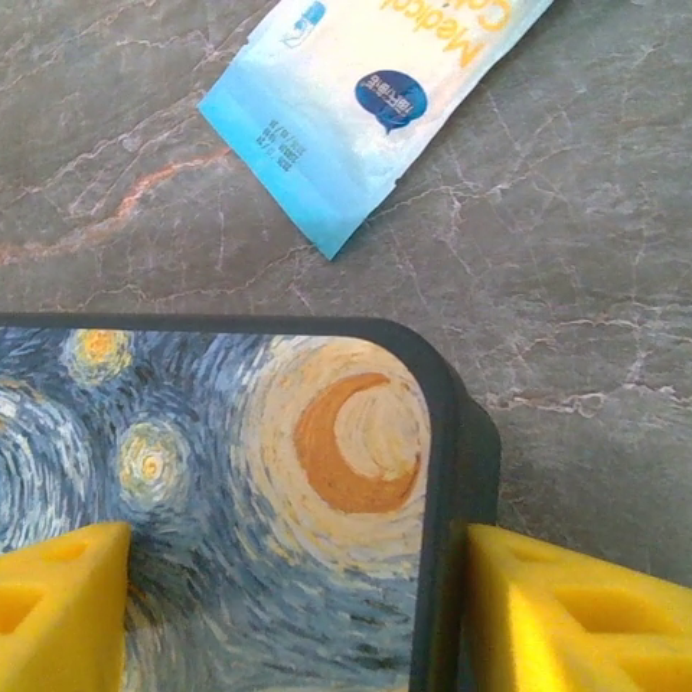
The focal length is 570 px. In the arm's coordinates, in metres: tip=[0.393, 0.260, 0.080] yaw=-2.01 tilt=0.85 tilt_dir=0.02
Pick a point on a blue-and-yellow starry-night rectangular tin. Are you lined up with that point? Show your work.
Blue-and-yellow starry-night rectangular tin: pixel (163, 433)
Spot straight below the gripper: (300, 553)
Offset right in the image ≈ -0.019 m
Offset up in the image ≈ 0.020 m
Image right, in the arm's axes = (cos(yaw), sin(yaw)) = (cos(-2.01), sin(-2.01)) = (-0.425, -0.905)
Image up, in the arm's axes = (-sin(yaw), cos(yaw)) = (0.905, -0.425)
Move = offset right * image right + offset up * image up = -0.019 * (-0.425, -0.905) + 0.020 * (0.905, -0.425) = (0.026, 0.009) m
Goal = tip + move = (0.393, 0.260) + (0.026, 0.009) = (0.419, 0.269) m
Length of the move = sqrt(0.026^2 + 0.009^2) = 0.028 m
Lined up (within 0.02 m)? 0.028 >= 0.02, so no
